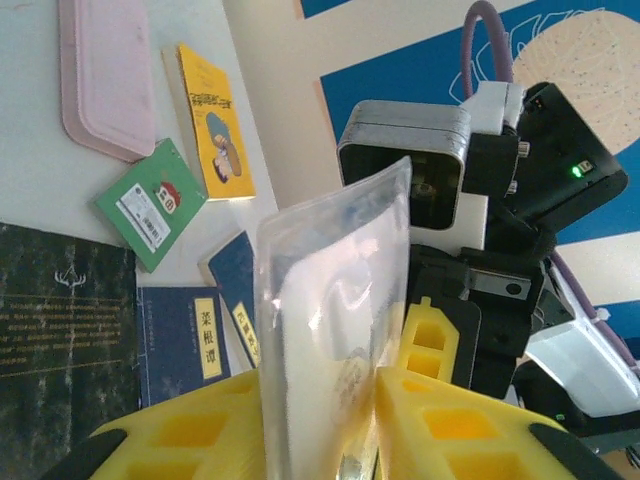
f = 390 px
Input: For this image, is the point at (400, 52) less than 41 cm away from the camera? Reply YES or NO.
Output: NO.
Input: Camera-to-point at (403, 126) range in centimeters?
Output: 12.9 cm.
Input: Could you tell me how far apart the point at (27, 133) and the point at (403, 126) really are in centimeters?
Output: 33.7 cm.
Input: Checking: how far is the point at (27, 133) from my camera right now in centimeters?
Output: 32.3 cm.
Input: From the camera's point of view, how much farther is the point at (567, 426) than the point at (219, 421) in centimeters?
Output: 32.3 cm.
Input: Depth reading at the point at (569, 233) in centimeters?
Output: 68.5 cm.
Input: How far would I have to move to get from the point at (567, 426) to the point at (418, 46) in a straight line in centimeters?
Output: 62.8 cm.
